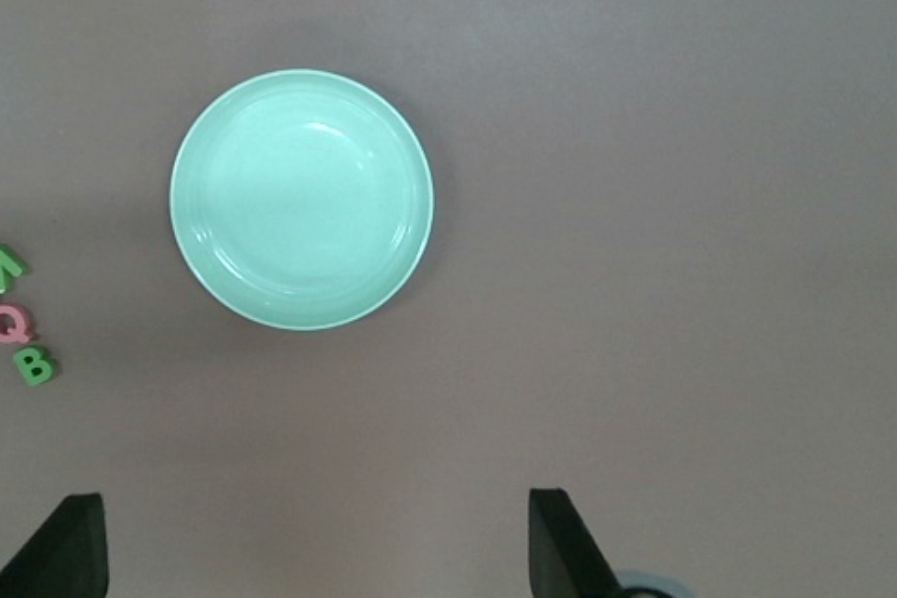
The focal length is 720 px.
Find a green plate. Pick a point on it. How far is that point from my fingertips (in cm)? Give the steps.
Where the fingertips would meet: pixel (317, 504), depth ≈ 16.4 cm
Green plate: pixel (299, 182), depth ≈ 56.1 cm
Forward = object depth − fingertip depth = 56.1 − 16.4 = 39.7 cm
Right of the fingertips ≈ -3.9 cm
Down from the fingertips ≈ -10.6 cm
Straight-line distance = √(forward² + right² + down²) = √(39.7² + (-3.9)² + (-10.6)²) = 41.3 cm
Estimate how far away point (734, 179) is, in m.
0.562
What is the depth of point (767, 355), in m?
0.590
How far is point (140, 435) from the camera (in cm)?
60.7
